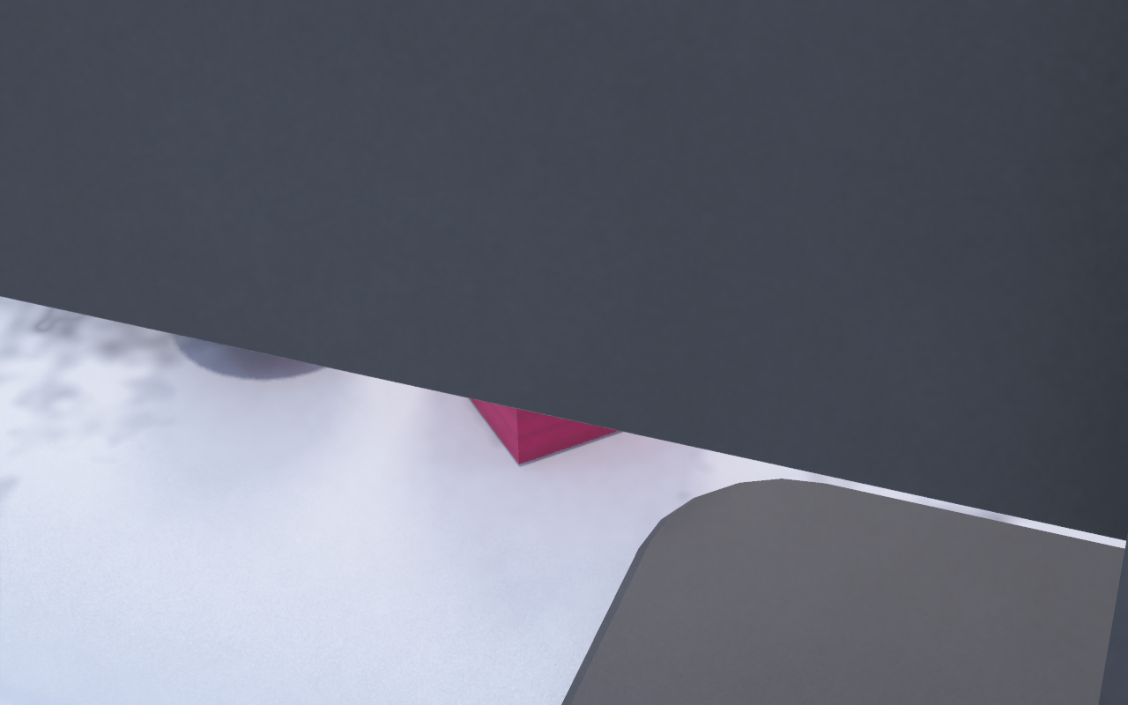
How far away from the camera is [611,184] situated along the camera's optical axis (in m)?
0.27

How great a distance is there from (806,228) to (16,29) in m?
0.10

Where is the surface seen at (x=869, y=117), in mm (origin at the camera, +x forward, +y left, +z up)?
(250, -32, 25)

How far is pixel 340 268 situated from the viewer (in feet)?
0.95

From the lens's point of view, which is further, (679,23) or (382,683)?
(382,683)

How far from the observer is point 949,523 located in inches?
15.44

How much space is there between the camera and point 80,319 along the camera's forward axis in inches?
18.05

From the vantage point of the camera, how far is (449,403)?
1.429 ft

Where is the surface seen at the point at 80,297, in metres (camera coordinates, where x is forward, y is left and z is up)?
(0.309, 0.063, 0.007)

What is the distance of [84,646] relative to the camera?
0.39 meters

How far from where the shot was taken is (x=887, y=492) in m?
0.41

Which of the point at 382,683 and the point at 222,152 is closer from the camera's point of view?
the point at 222,152

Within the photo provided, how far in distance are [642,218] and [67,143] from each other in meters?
0.08

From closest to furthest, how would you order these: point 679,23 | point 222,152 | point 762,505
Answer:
point 679,23 < point 222,152 < point 762,505

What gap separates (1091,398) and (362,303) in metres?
0.09

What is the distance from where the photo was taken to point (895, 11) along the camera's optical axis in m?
0.24

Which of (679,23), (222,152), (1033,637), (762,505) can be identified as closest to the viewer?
(679,23)

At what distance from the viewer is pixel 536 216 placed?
0.27 m

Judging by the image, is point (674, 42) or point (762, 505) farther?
point (762, 505)

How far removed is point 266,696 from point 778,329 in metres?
0.14

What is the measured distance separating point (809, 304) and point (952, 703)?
114mm

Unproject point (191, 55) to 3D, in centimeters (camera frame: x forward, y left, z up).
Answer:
(27.8, 4.4, 3.5)

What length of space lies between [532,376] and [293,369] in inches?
6.38
